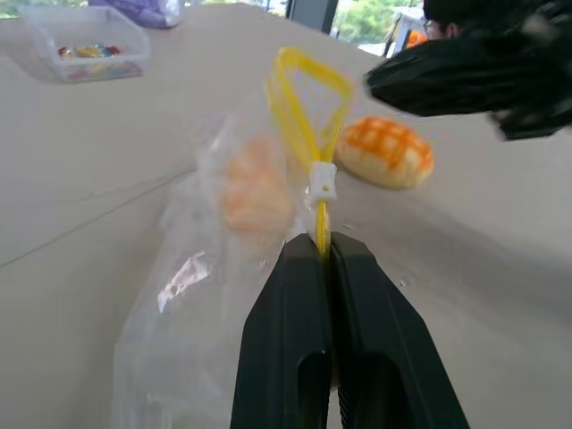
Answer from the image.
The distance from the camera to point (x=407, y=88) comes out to 6.6 inches.
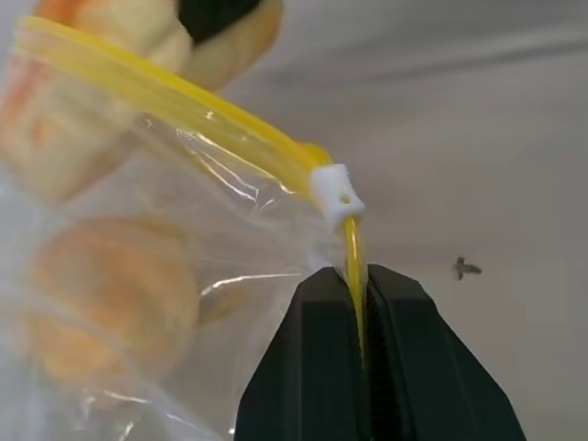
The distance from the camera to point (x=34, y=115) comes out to 5.4 inches.
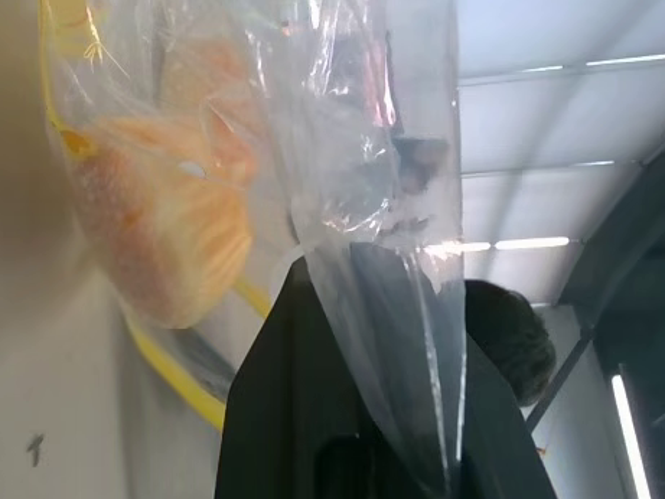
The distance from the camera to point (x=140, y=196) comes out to 5.6 inches.
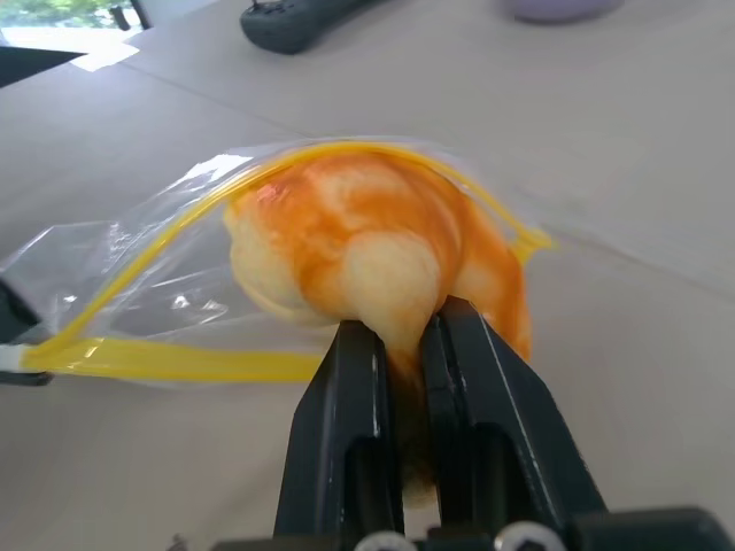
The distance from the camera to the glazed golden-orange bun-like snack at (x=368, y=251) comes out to 2.8 inches.
